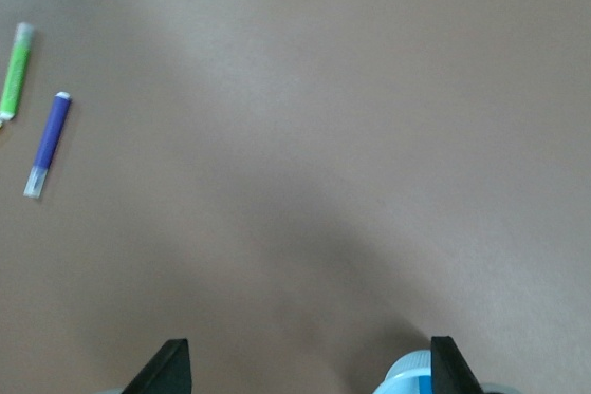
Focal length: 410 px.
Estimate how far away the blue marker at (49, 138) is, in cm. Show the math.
Physical size ≈ 13.4 cm
Endpoints: (31, 196), (65, 92)
Apparent size = √((65 - 31)² + (196 - 92)²) = 109 px
Distance = focal length · physical size / apparent size = 410 · 13.4 / 109 = 50.4 cm
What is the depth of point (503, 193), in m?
0.37
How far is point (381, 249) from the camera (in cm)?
38.4
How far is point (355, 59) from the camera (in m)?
0.43
